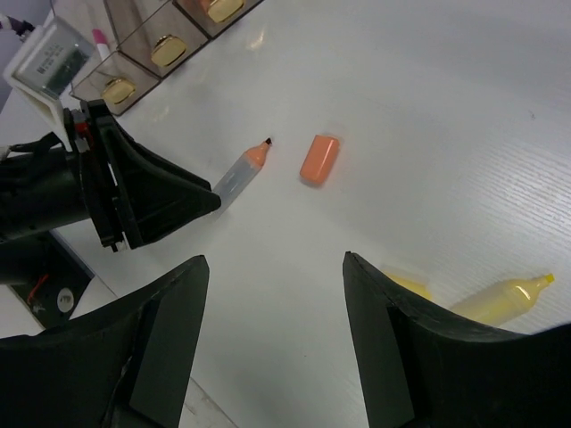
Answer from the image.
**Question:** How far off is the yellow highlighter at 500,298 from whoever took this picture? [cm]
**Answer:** 23.9

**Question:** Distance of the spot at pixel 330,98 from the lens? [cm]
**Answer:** 32.4

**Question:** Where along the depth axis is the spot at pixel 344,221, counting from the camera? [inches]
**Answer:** 11.9

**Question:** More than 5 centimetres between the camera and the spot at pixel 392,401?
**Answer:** Yes

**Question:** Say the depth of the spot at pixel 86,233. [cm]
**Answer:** 43.9

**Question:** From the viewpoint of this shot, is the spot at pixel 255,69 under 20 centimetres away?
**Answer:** No

